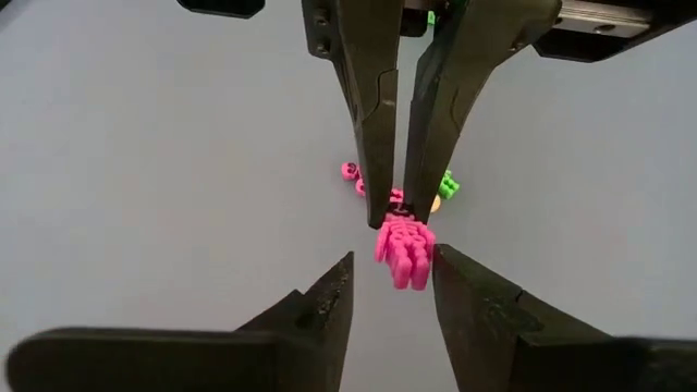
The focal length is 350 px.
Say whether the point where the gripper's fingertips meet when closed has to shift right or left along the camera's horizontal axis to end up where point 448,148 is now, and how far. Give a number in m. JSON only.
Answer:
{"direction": "right", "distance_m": 0.023}

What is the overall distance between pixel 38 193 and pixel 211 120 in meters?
0.141

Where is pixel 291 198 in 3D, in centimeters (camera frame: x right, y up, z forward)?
(-4.4, 0.1, 26.0)

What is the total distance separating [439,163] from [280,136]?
0.618 feet

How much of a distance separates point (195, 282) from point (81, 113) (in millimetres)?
194

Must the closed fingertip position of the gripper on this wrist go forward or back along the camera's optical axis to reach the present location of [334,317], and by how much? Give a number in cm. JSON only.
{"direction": "back", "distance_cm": 3.6}

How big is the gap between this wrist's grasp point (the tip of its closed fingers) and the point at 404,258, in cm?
0.8

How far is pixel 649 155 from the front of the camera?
26.7cm

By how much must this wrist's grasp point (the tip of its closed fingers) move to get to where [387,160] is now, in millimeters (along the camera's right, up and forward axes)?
(2, 32, 11)

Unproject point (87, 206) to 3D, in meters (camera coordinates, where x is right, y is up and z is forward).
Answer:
(-0.199, -0.005, 0.263)

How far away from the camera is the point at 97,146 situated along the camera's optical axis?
286mm

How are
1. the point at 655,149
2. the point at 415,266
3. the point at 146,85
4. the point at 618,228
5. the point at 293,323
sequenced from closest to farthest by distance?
the point at 293,323 < the point at 415,266 < the point at 618,228 < the point at 655,149 < the point at 146,85

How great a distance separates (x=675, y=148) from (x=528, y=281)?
0.548ft

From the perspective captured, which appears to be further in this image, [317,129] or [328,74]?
[328,74]

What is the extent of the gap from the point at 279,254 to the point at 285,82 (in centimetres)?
15.5

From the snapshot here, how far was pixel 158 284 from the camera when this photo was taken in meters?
0.237

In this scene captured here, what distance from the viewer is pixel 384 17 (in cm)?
10.6

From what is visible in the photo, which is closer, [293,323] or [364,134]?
[293,323]

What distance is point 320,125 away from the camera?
287mm

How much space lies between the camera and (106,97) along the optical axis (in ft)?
1.011

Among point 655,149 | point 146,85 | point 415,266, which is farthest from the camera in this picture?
point 146,85

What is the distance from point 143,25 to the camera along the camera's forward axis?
346 millimetres

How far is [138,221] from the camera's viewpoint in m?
0.257

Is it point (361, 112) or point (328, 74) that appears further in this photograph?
point (328, 74)

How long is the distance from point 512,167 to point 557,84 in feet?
0.317

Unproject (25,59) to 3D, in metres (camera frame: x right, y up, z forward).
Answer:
(-0.309, 0.133, 0.331)

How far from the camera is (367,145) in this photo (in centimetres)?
11.9
